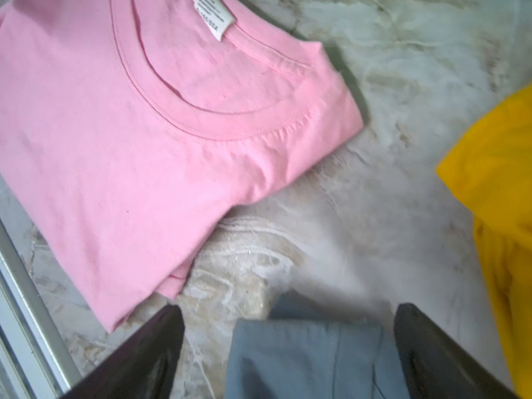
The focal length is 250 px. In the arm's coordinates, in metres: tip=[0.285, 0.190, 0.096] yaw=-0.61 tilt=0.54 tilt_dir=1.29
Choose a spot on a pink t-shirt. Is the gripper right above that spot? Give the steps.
Pink t-shirt: pixel (140, 125)
Where the gripper would land: (314, 257)
Error right in the picture ≈ -0.126 m
Error up in the picture ≈ 0.088 m
Picture right, in the arm's axes = (cos(yaw), sin(yaw)) = (cos(-0.61), sin(-0.61)) = (0.820, -0.573)
Picture up, in the arm's axes = (-sin(yaw), cos(yaw)) = (0.573, 0.820)
Move = error right × picture right + error up × picture up = -0.126 × (0.820, -0.573) + 0.088 × (0.573, 0.820) = (-0.053, 0.144) m
New position = tip + move = (0.285, 0.190) + (-0.053, 0.144) = (0.232, 0.334) m
Length of the move = √((-0.053)² + 0.144²) = 0.153 m
Lined up (within 0.02 m)? 0.153 ≥ 0.02, so no
